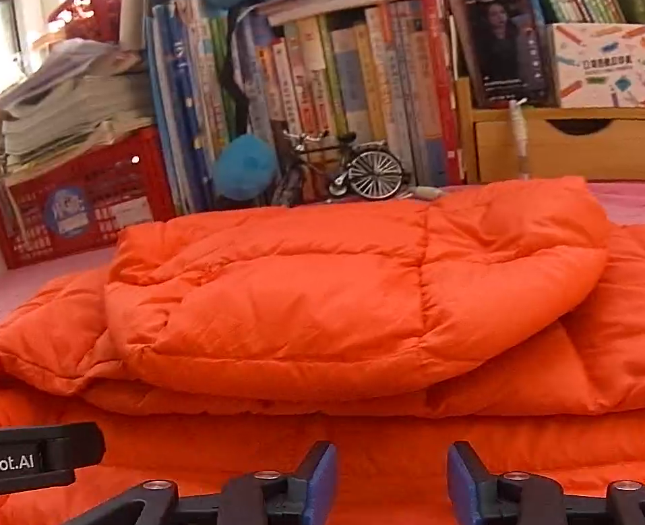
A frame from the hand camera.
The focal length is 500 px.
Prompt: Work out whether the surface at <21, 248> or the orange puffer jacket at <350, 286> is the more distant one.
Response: the surface at <21, 248>

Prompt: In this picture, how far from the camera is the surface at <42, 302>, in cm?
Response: 31.9 centimetres

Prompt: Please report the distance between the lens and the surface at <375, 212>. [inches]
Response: 10.4 inches

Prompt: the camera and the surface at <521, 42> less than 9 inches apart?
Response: no

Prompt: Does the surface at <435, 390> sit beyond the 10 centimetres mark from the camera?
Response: yes

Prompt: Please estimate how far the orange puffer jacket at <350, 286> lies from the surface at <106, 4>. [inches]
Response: 24.0 inches

